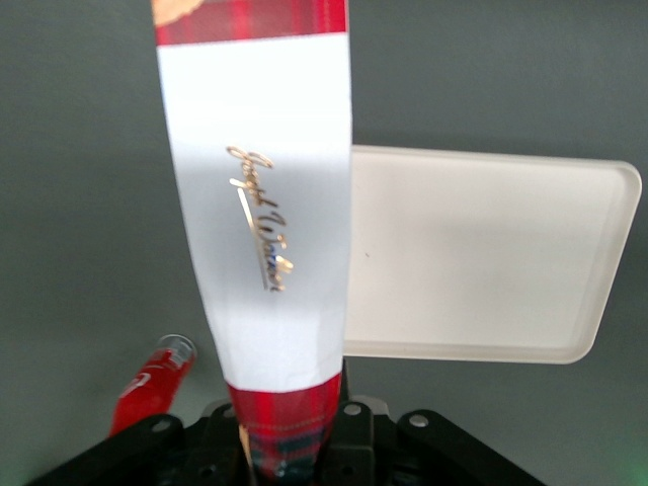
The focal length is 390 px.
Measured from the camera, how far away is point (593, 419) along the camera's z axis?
1.874ft

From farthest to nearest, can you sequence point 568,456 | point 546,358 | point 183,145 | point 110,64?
1. point 568,456
2. point 546,358
3. point 110,64
4. point 183,145

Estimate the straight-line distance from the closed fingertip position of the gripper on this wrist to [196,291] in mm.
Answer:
366

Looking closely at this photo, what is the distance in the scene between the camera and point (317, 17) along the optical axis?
2.72 inches

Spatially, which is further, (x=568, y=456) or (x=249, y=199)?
(x=568, y=456)

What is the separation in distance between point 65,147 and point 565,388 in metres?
0.71

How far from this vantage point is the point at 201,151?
0.246 feet

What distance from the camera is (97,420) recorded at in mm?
556

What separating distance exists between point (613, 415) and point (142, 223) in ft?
2.30

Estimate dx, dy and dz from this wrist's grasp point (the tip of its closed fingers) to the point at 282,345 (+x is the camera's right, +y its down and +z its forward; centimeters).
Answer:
(0.2, -3.0, -7.4)

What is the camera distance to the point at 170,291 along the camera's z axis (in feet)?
1.62

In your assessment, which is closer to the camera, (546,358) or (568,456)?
(546,358)

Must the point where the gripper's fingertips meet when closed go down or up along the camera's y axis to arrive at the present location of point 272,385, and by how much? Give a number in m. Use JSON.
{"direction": "up", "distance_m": 0.021}

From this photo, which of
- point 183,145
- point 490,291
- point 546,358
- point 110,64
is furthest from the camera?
point 546,358

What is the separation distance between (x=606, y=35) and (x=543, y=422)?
0.50m

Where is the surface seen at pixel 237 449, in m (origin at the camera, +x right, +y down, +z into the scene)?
(-0.022, 0.050, 0.097)

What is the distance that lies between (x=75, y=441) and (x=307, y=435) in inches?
25.25

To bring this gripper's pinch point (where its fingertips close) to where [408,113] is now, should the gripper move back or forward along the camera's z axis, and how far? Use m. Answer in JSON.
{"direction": "forward", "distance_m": 0.268}

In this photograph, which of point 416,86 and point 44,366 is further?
point 44,366

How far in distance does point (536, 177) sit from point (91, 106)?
0.51 metres

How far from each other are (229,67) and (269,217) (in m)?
0.03

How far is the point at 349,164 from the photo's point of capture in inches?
3.17

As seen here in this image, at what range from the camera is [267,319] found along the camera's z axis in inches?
3.43

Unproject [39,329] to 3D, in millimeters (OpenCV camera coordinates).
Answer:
(-373, 106, 507)

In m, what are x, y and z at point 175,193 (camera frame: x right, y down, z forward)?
(-0.176, -0.063, 0.456)

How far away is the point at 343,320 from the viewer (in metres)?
0.10

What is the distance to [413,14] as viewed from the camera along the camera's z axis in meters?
0.40
